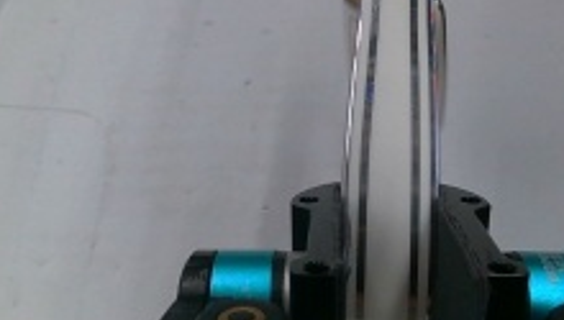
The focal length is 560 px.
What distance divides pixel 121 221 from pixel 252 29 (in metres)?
0.12

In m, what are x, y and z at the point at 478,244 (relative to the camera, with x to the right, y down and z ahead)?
(0.027, 0.011, 0.073)

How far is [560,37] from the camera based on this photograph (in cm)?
28.2

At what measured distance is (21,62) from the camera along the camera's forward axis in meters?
0.32

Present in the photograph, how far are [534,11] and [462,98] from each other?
2.61 inches

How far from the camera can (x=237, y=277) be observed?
0.07m

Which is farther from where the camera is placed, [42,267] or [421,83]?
[42,267]

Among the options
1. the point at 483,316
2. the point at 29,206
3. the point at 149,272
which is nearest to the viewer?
the point at 483,316

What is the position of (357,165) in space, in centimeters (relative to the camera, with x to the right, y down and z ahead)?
(1.2, 0.1, 8.9)

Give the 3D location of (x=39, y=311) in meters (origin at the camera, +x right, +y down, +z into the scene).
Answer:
(-0.110, 0.069, 0.258)

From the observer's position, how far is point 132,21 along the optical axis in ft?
1.05

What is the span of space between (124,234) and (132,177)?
0.094 ft

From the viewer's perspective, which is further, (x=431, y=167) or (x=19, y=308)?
(x=19, y=308)

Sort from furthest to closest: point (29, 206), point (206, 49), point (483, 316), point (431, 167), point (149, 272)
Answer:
point (206, 49) → point (29, 206) → point (149, 272) → point (431, 167) → point (483, 316)

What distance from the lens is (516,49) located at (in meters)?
0.28

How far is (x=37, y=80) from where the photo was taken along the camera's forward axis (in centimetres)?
31.1

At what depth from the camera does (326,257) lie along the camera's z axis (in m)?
0.07

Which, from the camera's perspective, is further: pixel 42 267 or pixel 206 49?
pixel 206 49

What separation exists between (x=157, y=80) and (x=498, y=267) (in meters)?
0.26

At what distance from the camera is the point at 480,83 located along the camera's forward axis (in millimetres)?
277

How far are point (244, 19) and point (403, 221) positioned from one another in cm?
24.4

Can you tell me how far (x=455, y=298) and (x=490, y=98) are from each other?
0.22m

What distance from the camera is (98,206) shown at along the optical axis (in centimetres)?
27.6
